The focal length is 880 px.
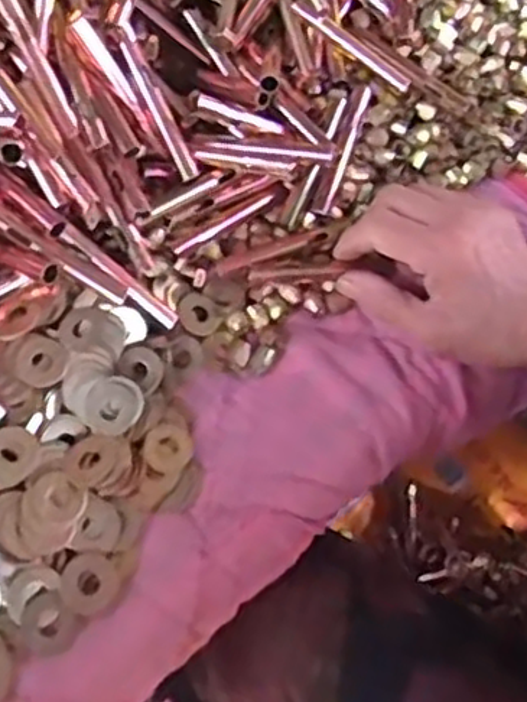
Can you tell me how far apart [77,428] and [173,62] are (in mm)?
230

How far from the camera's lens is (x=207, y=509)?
1.469 ft

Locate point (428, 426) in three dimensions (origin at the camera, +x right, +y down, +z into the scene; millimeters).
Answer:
(87, 38, 484)

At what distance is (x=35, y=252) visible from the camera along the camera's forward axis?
0.441 m

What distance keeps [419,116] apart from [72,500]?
0.297 m

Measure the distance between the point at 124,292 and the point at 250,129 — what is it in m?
0.121

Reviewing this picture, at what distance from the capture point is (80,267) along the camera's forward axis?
449 mm

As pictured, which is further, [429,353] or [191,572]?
[429,353]

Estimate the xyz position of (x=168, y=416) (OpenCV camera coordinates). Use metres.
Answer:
(-0.048, 0.031, 0.457)

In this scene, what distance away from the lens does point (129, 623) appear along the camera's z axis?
420 millimetres

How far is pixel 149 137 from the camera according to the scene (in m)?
0.482

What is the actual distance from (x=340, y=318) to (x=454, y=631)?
0.172 meters

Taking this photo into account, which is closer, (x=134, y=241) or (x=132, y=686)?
(x=132, y=686)

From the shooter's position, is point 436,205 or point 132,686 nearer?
point 132,686

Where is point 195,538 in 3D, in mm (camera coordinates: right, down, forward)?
(-32, 85, 439)

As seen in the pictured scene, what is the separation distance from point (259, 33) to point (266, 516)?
284mm

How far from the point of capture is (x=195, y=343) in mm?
481

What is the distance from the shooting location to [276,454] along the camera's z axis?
462 mm

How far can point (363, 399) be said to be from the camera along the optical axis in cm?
46.9

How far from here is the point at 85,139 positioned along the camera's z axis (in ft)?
1.480

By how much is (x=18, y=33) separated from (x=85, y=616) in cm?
28.2
